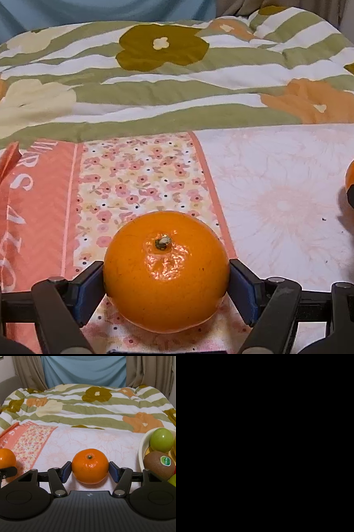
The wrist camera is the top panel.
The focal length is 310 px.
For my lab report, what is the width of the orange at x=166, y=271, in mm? Probably around 57 mm.
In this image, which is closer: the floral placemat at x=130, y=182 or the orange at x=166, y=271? The orange.
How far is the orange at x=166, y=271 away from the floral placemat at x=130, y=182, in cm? Close to 14 cm.
